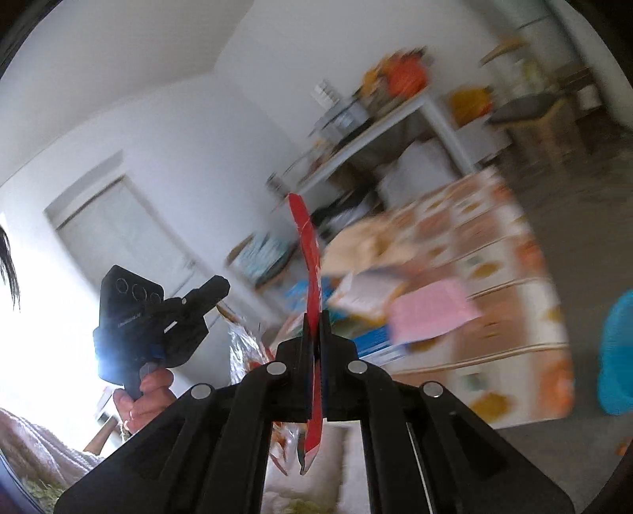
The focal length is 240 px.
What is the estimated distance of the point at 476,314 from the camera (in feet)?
0.80

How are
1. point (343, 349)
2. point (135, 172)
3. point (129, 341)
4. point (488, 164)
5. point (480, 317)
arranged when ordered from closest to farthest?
point (343, 349), point (129, 341), point (480, 317), point (488, 164), point (135, 172)

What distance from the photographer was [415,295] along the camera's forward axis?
0.30 metres

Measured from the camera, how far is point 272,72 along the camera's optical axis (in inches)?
80.70

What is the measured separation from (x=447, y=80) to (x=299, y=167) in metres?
1.58

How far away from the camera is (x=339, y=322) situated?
473mm

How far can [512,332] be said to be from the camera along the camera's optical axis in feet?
0.61

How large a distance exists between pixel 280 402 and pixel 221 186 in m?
2.26

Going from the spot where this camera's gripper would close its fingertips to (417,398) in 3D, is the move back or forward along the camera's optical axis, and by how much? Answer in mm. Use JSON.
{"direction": "back", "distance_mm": 63}

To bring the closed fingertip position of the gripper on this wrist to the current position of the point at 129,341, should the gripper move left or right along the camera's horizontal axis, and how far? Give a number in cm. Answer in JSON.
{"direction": "left", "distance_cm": 17.7}

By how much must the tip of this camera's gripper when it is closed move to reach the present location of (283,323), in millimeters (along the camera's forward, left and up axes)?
(1832, 252, -467)

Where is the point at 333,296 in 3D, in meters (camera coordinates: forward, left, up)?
(0.416, -0.033, -0.059)

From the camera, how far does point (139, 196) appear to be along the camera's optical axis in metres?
1.61

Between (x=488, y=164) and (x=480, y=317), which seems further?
(x=488, y=164)

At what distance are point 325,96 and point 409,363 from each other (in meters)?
1.25

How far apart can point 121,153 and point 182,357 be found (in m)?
2.26

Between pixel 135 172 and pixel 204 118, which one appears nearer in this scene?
pixel 135 172

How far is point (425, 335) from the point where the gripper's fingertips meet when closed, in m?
0.19

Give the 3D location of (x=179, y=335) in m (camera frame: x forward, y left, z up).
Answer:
(0.221, 0.141, -0.078)

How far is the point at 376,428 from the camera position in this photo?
5.2 centimetres

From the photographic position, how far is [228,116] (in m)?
2.25

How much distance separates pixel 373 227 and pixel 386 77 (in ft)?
4.36

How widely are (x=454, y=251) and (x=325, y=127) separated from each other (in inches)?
39.96

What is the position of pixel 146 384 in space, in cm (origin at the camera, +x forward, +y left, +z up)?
(16.4, 15.4, -11.3)

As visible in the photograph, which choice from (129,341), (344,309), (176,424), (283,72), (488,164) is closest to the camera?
(176,424)

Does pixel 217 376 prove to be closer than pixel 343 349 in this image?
No

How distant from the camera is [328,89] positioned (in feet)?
3.39
